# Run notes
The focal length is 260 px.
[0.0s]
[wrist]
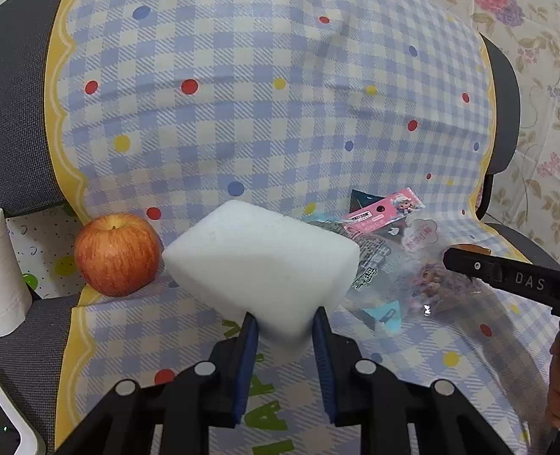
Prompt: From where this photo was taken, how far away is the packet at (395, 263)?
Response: 21.2 cm.

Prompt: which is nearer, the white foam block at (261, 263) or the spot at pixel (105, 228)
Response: That's the white foam block at (261, 263).

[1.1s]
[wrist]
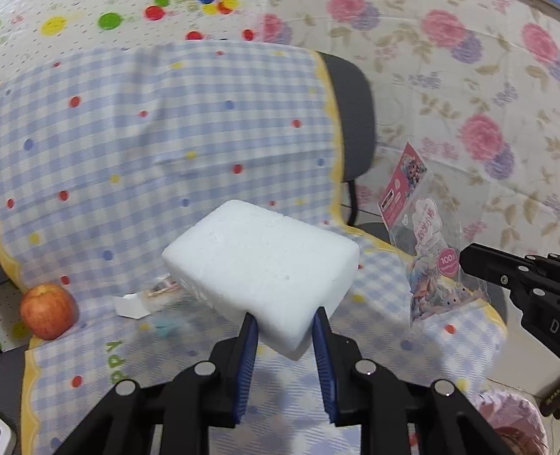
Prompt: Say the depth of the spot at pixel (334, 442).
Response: Somewhere near 14.3 cm.

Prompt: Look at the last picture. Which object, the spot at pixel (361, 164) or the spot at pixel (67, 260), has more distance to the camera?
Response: I think the spot at pixel (361, 164).

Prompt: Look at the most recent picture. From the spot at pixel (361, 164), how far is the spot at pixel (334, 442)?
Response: I get 48.1 cm.

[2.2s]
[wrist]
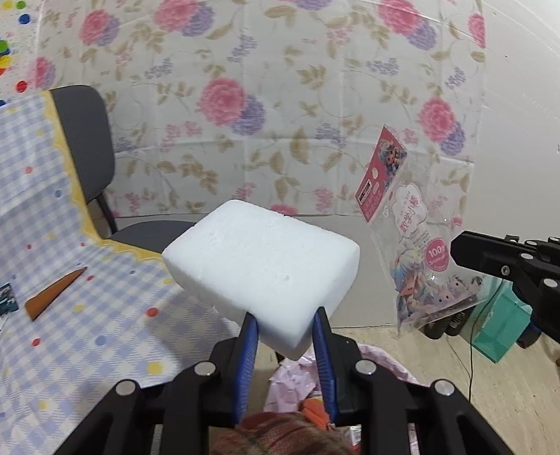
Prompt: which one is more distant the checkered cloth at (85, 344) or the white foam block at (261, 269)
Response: It would be the checkered cloth.

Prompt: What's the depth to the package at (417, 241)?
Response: Roughly 16.0 cm.

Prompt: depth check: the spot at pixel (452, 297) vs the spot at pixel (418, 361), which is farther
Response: It's the spot at pixel (418, 361).

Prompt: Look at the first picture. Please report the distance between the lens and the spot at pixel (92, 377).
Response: Depth: 12.8 cm.

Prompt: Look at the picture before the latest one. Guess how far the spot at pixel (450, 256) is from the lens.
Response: About 15.3 cm from the camera.

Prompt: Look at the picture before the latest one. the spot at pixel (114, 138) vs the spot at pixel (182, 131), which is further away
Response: It's the spot at pixel (182, 131).

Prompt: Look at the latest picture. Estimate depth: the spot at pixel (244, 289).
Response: Approximately 12.3 cm.

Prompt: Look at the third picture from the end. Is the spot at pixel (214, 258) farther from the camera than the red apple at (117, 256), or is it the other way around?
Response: I think the red apple at (117, 256).

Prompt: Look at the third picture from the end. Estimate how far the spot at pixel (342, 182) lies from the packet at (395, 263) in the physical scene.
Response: Straight line: 11.5 cm.

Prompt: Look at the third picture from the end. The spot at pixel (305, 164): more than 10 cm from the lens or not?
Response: yes

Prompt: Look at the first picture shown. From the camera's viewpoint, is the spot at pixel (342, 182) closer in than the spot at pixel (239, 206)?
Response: no

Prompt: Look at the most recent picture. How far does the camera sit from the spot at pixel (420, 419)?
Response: 5.5 cm.

